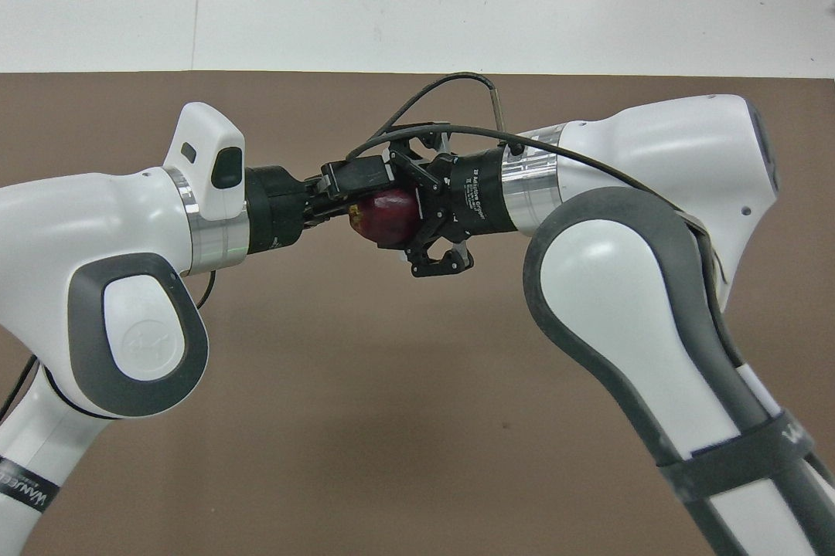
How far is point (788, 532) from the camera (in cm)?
25.3
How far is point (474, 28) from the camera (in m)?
0.95
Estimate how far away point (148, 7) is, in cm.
94.9
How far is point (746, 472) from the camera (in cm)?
26.0
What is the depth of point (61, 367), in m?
0.35
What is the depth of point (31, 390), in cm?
42.4
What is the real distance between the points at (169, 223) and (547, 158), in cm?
28.5
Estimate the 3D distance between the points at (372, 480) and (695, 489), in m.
0.64
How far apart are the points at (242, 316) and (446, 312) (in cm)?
33.4
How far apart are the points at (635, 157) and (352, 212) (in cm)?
27.0
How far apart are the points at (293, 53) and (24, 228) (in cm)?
70.5
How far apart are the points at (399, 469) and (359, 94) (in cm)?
63.6
